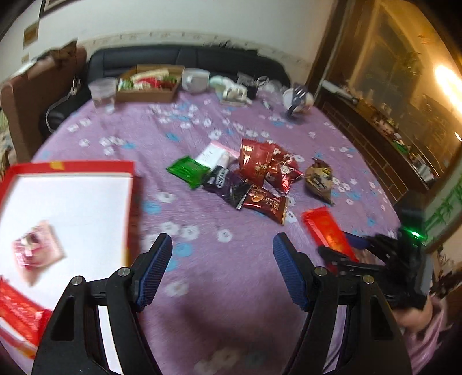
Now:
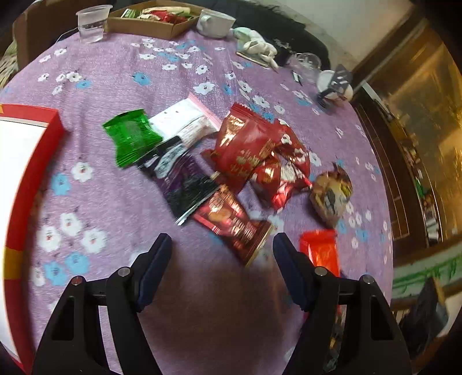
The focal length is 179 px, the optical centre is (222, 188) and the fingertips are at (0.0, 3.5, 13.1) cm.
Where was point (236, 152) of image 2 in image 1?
[253, 164]
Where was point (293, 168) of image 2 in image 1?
[287, 166]
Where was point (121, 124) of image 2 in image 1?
[182, 165]
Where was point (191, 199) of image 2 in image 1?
[240, 195]
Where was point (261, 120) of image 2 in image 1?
[261, 143]
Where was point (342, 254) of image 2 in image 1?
[341, 211]
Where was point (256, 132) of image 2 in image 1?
[260, 151]
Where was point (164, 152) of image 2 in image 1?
[216, 174]
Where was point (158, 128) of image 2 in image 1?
[204, 163]
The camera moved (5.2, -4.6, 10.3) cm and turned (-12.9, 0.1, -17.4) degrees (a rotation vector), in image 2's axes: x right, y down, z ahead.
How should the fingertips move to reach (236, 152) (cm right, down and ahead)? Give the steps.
In image 1: (253, 164)
Lens distortion: small
Corrected for the turn = (253, 164) rotated by (12.9, -0.1, 17.4) degrees = (267, 133)
Parallax in x = 267 − 236 = 31 px
Pixels from centre = 267 − 222 = 45 px
Depth = (focal length × move right − pixels from centre × move ahead) / parallax = (179 × 5.2 − 45 × 10.3) / 31 = (930.8 − 463.5) / 31 = 467.3 / 31 = 15.1 cm
Right of the camera = (x − centre x) × depth / focal length = (236 − 222) × 15.1 / 179 = 1.2 cm
Down from the camera = (y − centre y) × depth / focal length = (152 − 188) × 15.1 / 179 = -3.0 cm
Offset = (right, down, depth) − fingertips = (1.2, -3.0, 15.1) − (0.0, 3.5, 13.1) = (1.2, -6.5, 2.0) cm
Would closing now pinch that exact spot? no
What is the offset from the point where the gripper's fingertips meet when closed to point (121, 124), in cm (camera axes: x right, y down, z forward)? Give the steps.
In image 1: (182, 165)
Lens distortion: too large to triangulate
Depth ≈ 13.1 cm
Right of the camera ≈ -8.8 cm
Down from the camera ≈ -5.7 cm
Offset = (right, down, depth) − fingertips = (-8.8, -5.7, 13.1) − (0.0, 3.5, 13.1) = (-8.8, -9.2, 0.0) cm
Would closing now pinch that exact spot? no
